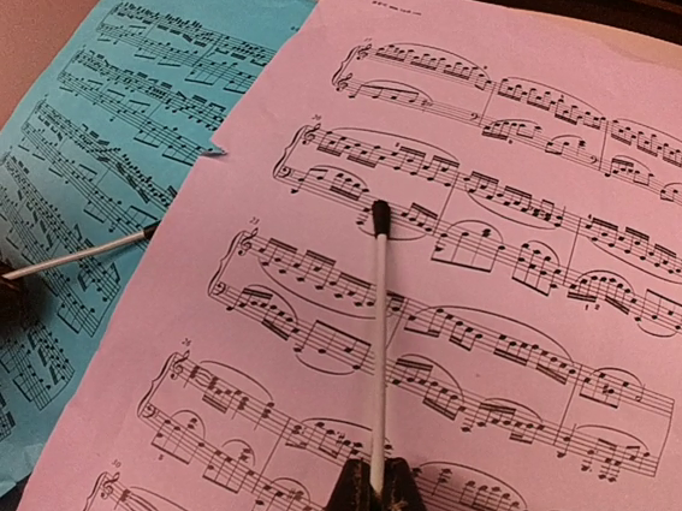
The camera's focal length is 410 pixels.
If the pink page near 565,180 slid straight away from the gripper, which way would it move across this image, left or right?
A: right
B: left
Answer: A
If I want a cropped picture showing the pink page near 565,180 without the blue page near 105,137, should I cut from the right or left side?
A: right
B: left
Answer: B
Which side of the blue page near 105,137 would you tap to send it away from the middle of the picture, left or right?
A: left
B: right
Answer: B
